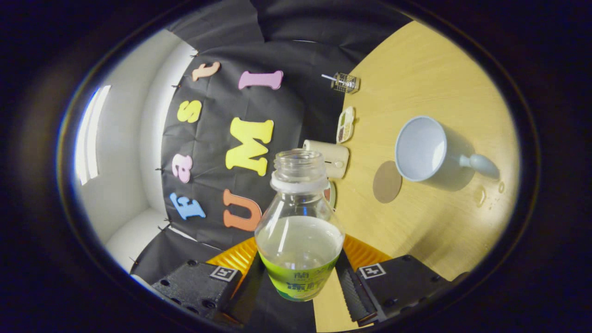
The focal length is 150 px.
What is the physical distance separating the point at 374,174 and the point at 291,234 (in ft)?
1.191

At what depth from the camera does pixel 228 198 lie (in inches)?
35.66

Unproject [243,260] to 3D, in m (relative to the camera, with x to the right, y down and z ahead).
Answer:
(-0.041, 0.076, 0.083)

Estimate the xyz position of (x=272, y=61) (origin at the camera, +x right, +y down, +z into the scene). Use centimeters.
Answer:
(-19.0, -85.4, 74.0)

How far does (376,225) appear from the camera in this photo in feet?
0.924

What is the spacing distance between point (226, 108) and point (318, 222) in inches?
40.45

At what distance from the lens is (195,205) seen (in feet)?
2.973

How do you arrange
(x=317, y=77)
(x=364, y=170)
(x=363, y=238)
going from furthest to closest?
(x=317, y=77)
(x=364, y=170)
(x=363, y=238)

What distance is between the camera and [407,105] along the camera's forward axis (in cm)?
22.9

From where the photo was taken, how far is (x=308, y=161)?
85 mm

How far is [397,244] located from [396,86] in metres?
0.413

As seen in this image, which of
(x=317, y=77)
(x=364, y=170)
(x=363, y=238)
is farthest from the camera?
(x=317, y=77)

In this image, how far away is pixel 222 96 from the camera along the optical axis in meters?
0.813

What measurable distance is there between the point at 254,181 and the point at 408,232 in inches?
33.58

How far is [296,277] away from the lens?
0.265ft

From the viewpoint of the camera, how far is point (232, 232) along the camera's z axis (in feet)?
3.100

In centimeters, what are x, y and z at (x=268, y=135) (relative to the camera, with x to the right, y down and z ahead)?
(-18.9, -22.7, 84.0)

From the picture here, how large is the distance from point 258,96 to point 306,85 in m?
0.307

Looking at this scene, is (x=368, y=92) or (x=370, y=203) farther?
(x=368, y=92)

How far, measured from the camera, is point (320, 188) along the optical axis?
88 millimetres

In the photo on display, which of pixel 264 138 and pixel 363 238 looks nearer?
pixel 363 238

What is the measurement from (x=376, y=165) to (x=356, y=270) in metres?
0.365
